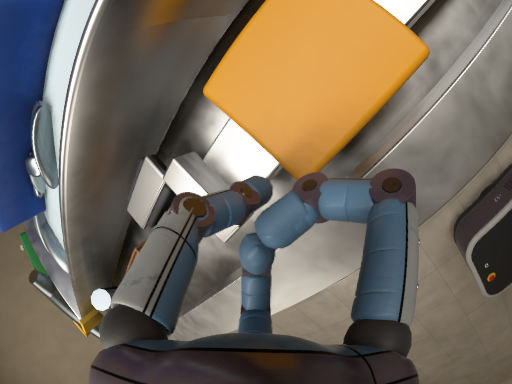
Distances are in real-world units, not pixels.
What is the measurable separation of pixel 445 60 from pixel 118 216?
41.6cm

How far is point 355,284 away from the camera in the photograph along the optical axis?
3.788 ft

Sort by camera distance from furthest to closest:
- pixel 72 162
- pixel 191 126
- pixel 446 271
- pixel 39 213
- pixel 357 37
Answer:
pixel 446 271 → pixel 39 213 → pixel 191 126 → pixel 72 162 → pixel 357 37

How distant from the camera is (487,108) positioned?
0.279 feet

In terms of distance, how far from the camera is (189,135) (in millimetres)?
233

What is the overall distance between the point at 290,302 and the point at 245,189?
151 mm

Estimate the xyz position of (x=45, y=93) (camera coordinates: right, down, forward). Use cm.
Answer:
(-40.8, -19.1, 27.1)

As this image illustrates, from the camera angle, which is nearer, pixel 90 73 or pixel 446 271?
pixel 90 73

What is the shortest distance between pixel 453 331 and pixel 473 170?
6.041 feet

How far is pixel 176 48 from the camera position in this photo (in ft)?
0.486

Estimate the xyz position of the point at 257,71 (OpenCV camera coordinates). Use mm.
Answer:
(1, -67, 114)

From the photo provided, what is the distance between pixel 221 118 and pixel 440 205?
0.667ft

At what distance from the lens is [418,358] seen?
113.8cm

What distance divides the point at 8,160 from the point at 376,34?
0.622 metres

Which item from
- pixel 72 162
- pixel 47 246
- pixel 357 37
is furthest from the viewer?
pixel 47 246

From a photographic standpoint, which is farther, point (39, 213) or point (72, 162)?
point (39, 213)

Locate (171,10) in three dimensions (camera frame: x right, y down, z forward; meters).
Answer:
(-0.058, -0.124, 0.112)

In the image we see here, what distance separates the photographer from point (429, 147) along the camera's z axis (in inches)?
4.50

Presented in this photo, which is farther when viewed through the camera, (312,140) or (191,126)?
(191,126)

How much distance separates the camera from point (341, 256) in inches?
6.55

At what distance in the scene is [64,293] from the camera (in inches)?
22.44

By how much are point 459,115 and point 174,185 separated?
0.207 metres

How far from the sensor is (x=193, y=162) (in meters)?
0.164
